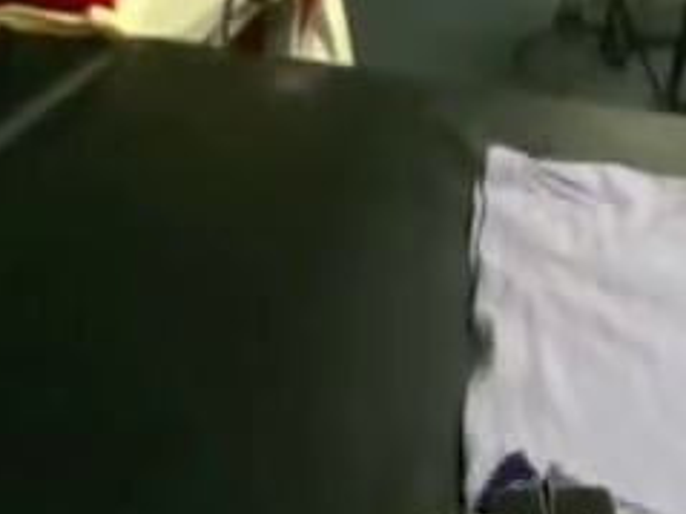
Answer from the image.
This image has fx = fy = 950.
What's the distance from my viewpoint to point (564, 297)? 43.7 cm
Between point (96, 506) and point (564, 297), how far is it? 22.6 cm
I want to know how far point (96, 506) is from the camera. 31.8 cm
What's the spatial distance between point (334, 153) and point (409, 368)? 20.7 cm
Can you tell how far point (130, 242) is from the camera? 46.1 cm
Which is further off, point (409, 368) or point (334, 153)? Point (334, 153)
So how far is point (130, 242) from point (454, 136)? 22.4 cm
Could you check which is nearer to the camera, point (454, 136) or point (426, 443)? Point (426, 443)
